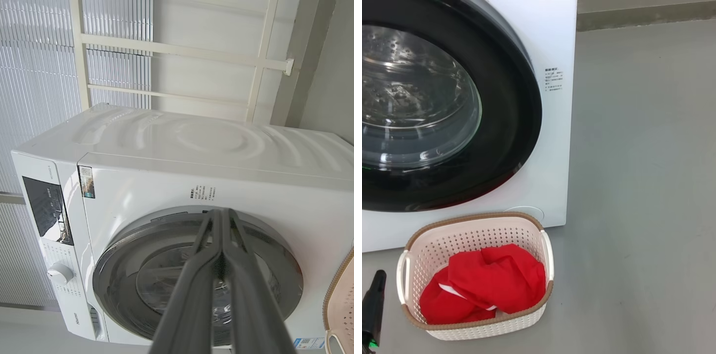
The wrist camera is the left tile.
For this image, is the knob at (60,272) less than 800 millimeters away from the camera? yes
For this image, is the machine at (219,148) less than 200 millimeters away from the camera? no
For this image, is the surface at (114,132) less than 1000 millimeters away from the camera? yes
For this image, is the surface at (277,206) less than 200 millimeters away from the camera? no
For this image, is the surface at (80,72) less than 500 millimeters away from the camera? no
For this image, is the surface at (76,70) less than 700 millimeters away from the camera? no
